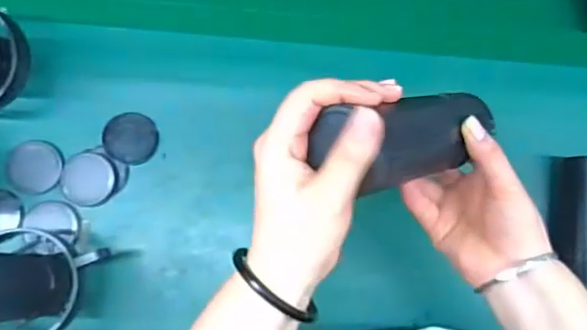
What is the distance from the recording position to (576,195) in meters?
0.534

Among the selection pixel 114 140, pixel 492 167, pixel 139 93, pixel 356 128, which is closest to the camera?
pixel 356 128

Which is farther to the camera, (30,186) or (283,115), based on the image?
(30,186)

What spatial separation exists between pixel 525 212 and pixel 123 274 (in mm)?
397

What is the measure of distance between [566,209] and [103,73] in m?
0.497

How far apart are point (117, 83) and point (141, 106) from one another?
35 mm

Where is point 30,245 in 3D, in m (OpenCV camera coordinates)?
(-0.230, 0.072, 0.555)

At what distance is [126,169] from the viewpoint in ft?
1.952

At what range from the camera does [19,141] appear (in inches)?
23.76

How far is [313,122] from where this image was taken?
1.081ft

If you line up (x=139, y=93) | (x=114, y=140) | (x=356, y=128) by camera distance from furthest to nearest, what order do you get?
(x=139, y=93), (x=114, y=140), (x=356, y=128)

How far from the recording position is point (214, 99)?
0.706 meters

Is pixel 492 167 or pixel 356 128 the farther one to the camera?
pixel 492 167

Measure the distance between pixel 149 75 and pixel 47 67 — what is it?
10.1 centimetres

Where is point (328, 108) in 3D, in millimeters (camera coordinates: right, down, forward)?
(20, -31, 328)

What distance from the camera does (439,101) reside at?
0.389 metres

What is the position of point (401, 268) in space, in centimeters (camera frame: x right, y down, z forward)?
(10.6, 10.1, 56.8)

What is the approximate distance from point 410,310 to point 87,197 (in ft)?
1.080

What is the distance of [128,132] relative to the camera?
596mm

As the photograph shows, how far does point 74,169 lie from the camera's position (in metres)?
0.597

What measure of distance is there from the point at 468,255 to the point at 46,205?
1.354 feet

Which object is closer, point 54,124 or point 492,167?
point 492,167

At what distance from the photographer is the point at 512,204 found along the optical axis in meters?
0.377
